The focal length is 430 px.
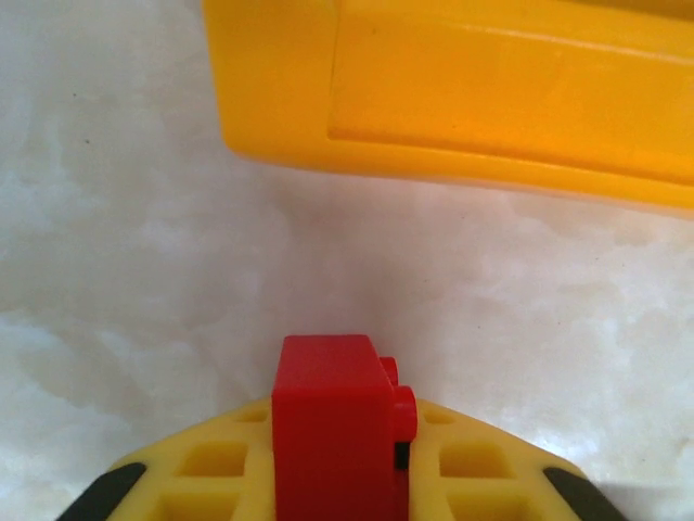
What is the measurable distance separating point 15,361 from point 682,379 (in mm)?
157

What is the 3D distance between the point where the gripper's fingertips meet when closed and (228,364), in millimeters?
29

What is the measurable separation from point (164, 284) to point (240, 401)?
0.102ft

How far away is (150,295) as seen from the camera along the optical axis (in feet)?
0.306

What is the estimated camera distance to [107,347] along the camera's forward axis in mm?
94

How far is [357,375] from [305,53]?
48mm

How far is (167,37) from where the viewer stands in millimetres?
88

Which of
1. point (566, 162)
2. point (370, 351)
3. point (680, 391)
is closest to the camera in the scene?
point (566, 162)

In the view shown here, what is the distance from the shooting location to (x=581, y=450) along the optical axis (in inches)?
4.12

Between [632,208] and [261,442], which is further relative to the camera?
[632,208]

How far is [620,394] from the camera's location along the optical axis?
0.104 m

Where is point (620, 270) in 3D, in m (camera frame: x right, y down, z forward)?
(0.067, 0.002, 0.101)

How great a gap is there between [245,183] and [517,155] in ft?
0.182

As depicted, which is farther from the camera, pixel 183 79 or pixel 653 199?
pixel 183 79

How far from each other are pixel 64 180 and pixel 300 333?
0.198 feet

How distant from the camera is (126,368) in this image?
0.095 m

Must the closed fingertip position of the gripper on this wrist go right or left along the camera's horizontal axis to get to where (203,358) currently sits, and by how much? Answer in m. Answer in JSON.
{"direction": "left", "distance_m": 0.031}

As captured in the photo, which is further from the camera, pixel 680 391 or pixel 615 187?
pixel 680 391

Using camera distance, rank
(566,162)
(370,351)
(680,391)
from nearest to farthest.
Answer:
(566,162) < (370,351) < (680,391)

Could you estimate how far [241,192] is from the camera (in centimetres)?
9.3

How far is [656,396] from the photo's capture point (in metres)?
0.105

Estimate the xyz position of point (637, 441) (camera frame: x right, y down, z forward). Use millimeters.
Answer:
(74, 44, 105)

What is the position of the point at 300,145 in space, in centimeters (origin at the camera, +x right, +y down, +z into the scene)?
(-0.6, -1.7, 6.1)

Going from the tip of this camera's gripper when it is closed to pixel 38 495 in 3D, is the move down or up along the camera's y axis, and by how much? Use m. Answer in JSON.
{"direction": "down", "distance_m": 0.018}

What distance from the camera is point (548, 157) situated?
0.206 ft

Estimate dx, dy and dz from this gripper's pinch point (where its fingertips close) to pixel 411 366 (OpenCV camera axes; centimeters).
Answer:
(1.6, -1.1, 0.6)
